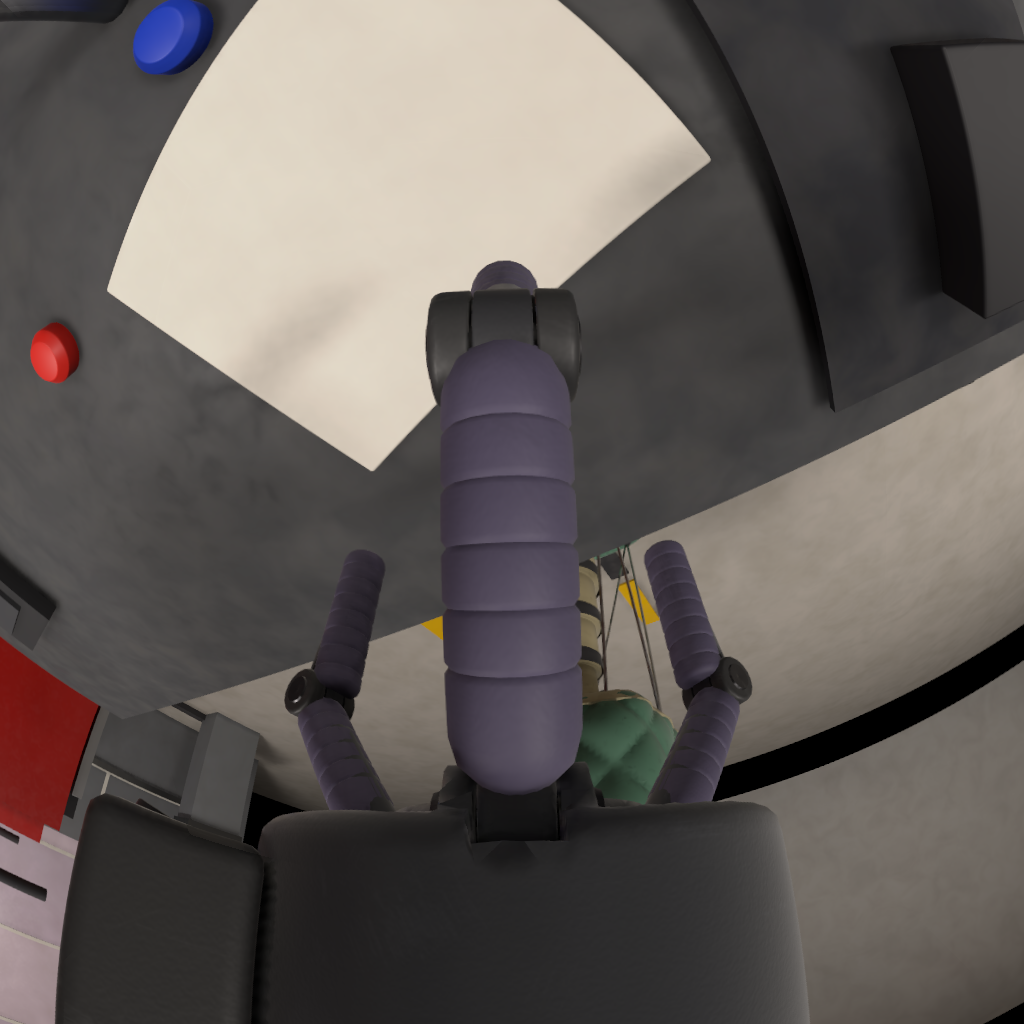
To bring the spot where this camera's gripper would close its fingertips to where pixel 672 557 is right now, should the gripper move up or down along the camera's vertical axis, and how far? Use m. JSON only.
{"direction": "down", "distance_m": 0.020}

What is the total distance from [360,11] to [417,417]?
184mm

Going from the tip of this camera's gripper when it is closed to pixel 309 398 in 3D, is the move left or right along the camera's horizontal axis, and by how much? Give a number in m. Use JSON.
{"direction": "left", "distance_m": 0.098}

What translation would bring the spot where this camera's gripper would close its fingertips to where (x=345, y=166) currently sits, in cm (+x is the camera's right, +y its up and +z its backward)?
(-6.3, 12.6, -0.8)

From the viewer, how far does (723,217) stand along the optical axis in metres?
0.162

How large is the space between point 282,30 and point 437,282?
0.426ft

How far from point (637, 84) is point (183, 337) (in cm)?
22.6

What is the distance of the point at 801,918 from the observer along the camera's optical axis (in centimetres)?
349.8

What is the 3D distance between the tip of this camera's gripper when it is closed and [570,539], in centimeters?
8.8

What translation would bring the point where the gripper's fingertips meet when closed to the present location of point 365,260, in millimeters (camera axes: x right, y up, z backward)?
(-59, 96, -36)

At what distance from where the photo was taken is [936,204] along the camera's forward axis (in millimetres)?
125

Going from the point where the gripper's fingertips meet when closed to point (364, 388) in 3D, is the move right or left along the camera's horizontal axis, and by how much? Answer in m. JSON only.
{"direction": "left", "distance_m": 0.069}

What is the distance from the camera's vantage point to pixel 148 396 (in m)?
0.211

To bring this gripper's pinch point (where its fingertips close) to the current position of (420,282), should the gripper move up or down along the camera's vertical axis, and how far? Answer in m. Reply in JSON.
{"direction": "up", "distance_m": 0.088}

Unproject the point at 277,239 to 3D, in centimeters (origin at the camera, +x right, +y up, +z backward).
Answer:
(-9.7, 11.3, -15.8)

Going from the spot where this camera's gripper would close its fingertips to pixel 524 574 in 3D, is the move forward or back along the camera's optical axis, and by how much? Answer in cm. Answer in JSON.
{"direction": "back", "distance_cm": 9.2}

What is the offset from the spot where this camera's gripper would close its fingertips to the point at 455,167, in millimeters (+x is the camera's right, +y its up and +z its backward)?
(-21, 123, -12)

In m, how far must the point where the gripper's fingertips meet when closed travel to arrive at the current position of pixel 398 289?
0.108

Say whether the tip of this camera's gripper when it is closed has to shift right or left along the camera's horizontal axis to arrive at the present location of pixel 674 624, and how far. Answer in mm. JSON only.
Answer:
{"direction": "right", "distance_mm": 46}

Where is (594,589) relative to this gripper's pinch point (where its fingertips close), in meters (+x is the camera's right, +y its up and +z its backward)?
(0.177, -0.172, -0.872)
